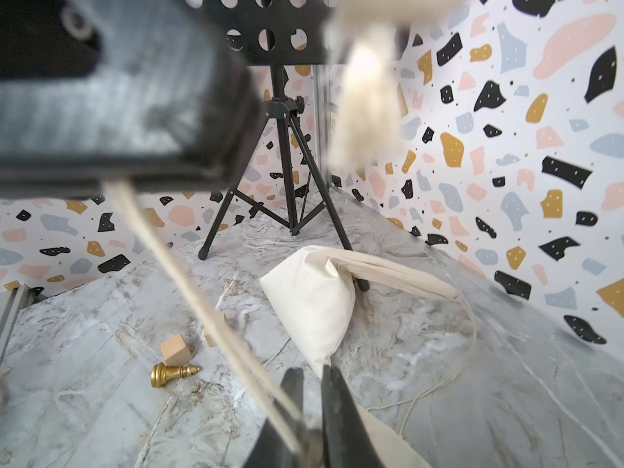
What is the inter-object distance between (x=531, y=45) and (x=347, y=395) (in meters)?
0.454

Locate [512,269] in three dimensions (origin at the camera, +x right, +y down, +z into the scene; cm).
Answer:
(33.7, 5.5, 43.5)

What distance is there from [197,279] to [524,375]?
539mm

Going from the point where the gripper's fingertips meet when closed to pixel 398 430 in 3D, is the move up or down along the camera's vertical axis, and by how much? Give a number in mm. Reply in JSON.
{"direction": "down", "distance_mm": 161}

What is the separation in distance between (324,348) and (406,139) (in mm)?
407

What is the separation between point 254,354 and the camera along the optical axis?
0.388 meters

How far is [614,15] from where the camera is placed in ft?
0.876

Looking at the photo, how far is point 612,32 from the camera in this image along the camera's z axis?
272mm

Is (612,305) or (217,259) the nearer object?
(612,305)

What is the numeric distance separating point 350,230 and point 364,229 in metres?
0.032

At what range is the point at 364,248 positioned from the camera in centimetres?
55.4

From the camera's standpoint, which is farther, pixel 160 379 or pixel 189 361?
pixel 189 361

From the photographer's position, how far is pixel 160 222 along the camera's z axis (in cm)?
62.5

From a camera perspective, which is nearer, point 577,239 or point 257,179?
point 577,239

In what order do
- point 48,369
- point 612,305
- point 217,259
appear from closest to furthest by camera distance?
point 612,305, point 48,369, point 217,259

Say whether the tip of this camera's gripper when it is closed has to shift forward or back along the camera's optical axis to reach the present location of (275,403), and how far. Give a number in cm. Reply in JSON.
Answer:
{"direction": "back", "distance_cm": 1.8}

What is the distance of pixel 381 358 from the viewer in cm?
36.8

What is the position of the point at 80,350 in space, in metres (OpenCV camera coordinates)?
(-0.359, 0.169, 0.412)

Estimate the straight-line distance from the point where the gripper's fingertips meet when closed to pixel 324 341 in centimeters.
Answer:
25.8

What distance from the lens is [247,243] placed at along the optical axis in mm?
591

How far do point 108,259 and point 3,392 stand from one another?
27.5cm

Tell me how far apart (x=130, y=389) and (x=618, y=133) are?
671mm

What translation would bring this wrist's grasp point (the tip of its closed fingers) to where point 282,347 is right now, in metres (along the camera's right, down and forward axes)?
(-0.046, 0.107, 0.297)

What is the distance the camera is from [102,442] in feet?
1.038

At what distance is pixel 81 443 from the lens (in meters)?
0.317

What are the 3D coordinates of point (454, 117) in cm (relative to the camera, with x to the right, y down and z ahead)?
(24.0, -18.2, 43.5)

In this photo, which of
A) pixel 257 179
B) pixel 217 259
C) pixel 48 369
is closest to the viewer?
pixel 48 369
